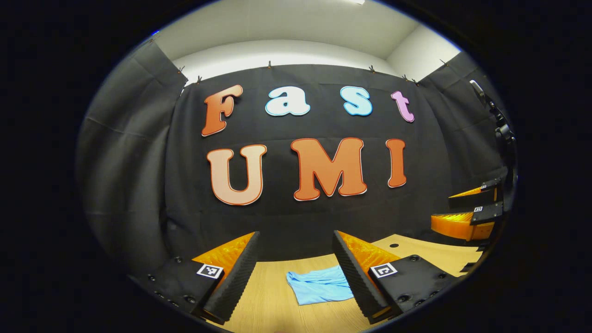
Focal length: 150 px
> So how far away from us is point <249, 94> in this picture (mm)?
801 mm
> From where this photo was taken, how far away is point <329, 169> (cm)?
72.8 cm
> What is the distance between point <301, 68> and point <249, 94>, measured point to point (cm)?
43.8 cm
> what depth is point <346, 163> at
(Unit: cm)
73.4 cm
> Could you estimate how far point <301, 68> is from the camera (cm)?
82.0 cm
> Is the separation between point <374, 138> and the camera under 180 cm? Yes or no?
Yes
